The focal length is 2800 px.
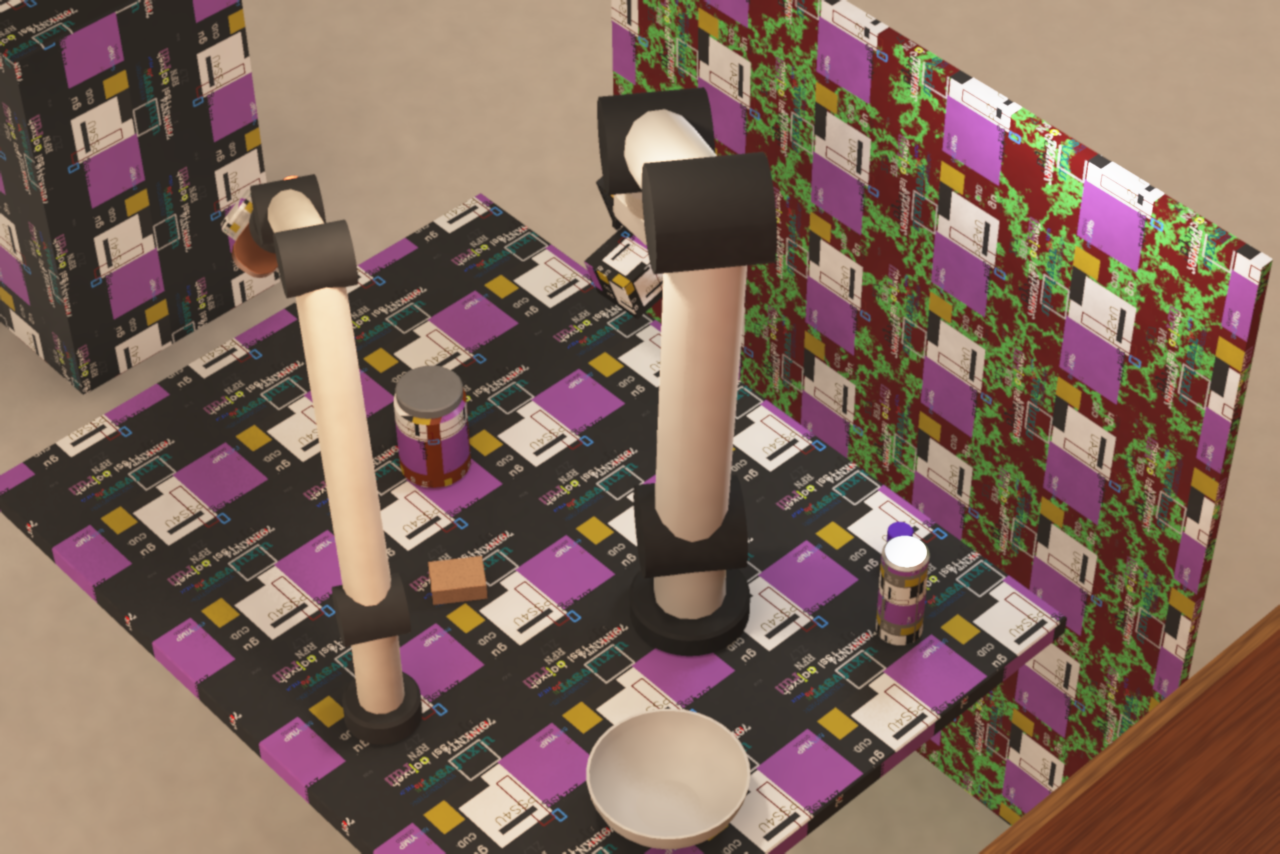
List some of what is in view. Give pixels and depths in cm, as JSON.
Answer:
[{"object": "can", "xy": [902, 590], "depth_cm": 311.4}, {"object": "jar", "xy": [432, 426], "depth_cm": 328.6}]

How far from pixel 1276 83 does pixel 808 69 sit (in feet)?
6.64

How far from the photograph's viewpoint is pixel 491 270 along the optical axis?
11.956ft

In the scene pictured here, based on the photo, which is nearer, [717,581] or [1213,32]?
[717,581]

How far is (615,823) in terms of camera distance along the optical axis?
2.94 metres

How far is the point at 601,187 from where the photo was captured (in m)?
3.21

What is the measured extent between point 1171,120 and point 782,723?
7.882ft

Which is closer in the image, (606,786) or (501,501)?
(606,786)

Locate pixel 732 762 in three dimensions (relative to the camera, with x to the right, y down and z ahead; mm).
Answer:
(100, 363, 3023)

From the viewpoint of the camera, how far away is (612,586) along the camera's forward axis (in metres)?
3.25

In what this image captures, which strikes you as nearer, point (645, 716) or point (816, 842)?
point (645, 716)

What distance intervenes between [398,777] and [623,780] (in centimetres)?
24.7

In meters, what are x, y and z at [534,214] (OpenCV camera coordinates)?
(-0.189, -0.381, 5.006)

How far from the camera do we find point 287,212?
2.94 metres

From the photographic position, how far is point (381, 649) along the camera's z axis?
3004 mm

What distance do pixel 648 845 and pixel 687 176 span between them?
75.2 cm

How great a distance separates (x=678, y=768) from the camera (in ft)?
10.02

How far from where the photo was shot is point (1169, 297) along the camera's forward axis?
3.19 m
